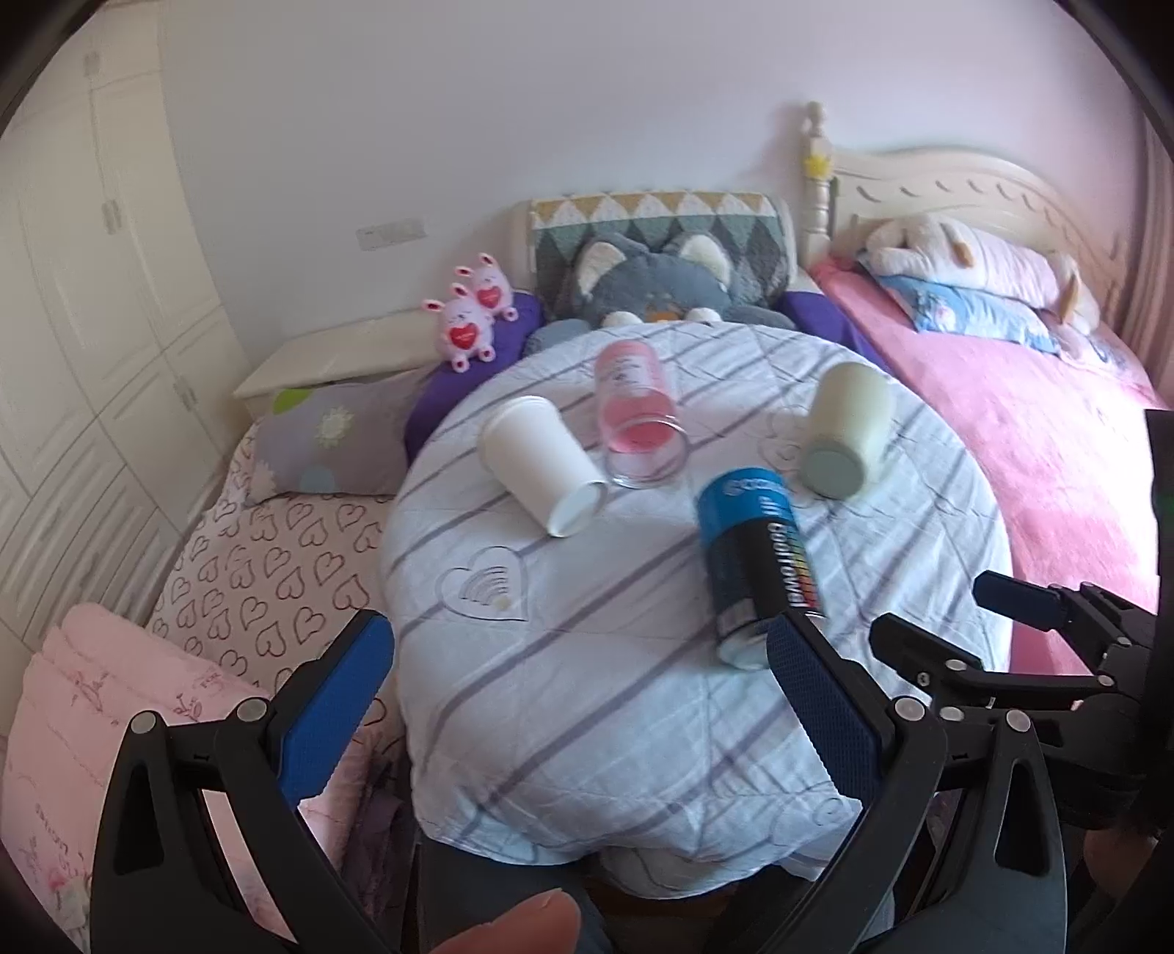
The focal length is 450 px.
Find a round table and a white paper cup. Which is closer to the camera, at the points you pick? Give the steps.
Round table: at (587, 733), depth ≈ 22.2 cm
White paper cup: at (538, 463), depth ≈ 31.0 cm
Compare the depths: 22.2 < 31.0
Closer to the camera: round table
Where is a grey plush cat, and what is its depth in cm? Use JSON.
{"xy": [654, 282], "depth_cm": 93.9}
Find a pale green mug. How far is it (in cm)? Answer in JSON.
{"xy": [844, 432], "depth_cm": 28.9}
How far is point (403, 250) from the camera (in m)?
1.269
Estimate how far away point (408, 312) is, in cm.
142.7
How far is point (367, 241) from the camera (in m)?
1.245
